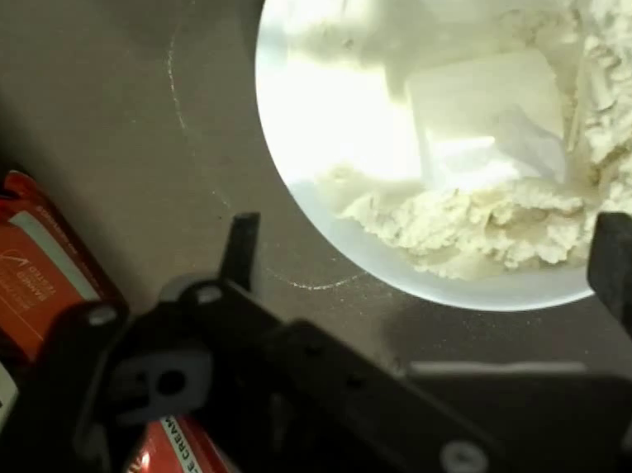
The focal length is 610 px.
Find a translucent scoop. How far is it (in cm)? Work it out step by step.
Position in the image: (484, 100)
Edges: (417, 136), (561, 112)
Size in the image = sqrt((561 - 417)^2 + (136 - 112)^2) = 146 px
True size ≈ 4.8 cm
Distance from the camera = focal length * true size / size in the image = 610 * 4.8 / 146 = 20.1 cm
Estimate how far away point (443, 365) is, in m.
0.318
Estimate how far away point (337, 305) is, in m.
0.333
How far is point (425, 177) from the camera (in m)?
0.219
